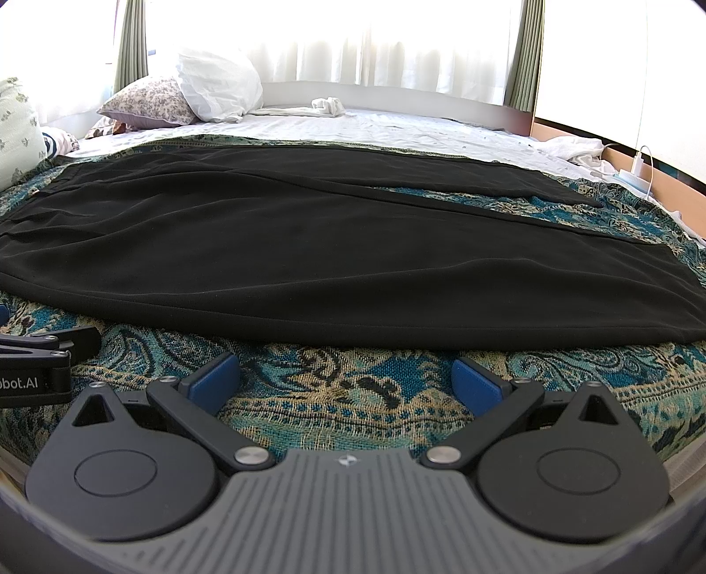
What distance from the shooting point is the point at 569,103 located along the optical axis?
1060 mm

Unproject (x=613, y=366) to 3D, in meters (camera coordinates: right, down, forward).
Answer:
(0.162, 0.050, 0.149)

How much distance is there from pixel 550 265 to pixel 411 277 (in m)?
0.150

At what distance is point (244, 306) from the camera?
0.567 ft

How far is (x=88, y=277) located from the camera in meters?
0.188

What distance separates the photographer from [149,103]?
0.925m

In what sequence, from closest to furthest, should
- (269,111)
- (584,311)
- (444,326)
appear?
(444,326), (584,311), (269,111)

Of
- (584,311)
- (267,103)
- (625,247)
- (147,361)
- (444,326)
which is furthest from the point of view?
(267,103)

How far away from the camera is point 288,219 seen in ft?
0.908

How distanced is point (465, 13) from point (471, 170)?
58.50 inches

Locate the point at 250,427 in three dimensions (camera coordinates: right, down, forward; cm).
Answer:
(-3.8, 5.6, 11.6)

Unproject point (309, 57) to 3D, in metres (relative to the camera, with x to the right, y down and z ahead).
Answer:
(-0.199, -1.169, 1.416)

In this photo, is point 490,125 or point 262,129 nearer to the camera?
point 262,129

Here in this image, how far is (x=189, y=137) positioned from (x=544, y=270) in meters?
0.636

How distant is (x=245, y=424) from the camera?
0.117 m

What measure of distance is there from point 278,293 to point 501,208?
1.051ft

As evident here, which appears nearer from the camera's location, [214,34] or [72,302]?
[72,302]

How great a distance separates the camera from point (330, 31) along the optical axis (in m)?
1.341

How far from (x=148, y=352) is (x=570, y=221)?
47.3 centimetres

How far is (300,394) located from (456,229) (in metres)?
0.222

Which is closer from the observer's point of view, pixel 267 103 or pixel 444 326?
pixel 444 326

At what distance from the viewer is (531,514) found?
3.7 cm

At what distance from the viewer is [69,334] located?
0.408ft
